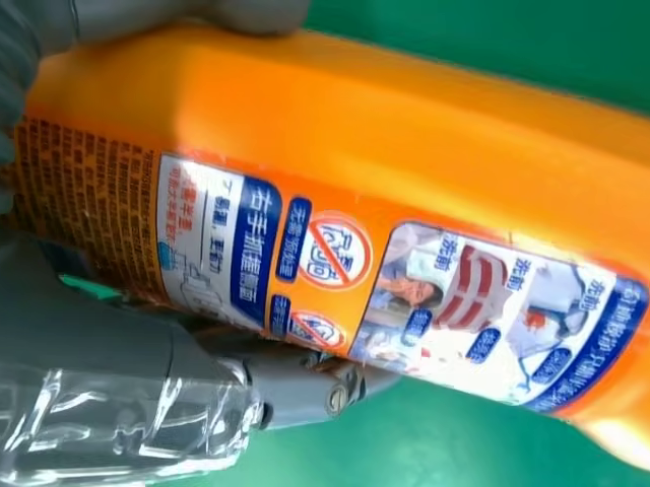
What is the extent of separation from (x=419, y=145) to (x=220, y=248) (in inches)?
2.00

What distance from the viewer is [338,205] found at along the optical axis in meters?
0.094

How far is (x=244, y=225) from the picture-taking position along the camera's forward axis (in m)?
0.100

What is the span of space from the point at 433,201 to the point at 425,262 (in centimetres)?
1.3

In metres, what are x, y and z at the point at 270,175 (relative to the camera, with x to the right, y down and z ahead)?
(-0.012, -0.015, 0.095)

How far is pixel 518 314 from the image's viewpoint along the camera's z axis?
0.097m

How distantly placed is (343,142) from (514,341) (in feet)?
0.193

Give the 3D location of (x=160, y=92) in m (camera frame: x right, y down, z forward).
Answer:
(-0.036, -0.033, 0.095)

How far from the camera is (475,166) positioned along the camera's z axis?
3.56 inches

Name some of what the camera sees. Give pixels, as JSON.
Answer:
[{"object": "bottle", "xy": [454, 203]}]

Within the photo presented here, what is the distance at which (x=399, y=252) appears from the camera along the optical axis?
0.095 meters

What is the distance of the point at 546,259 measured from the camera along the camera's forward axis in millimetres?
92

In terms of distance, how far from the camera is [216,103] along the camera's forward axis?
0.094 meters

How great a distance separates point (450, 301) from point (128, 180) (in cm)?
7.9

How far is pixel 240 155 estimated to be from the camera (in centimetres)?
9.5
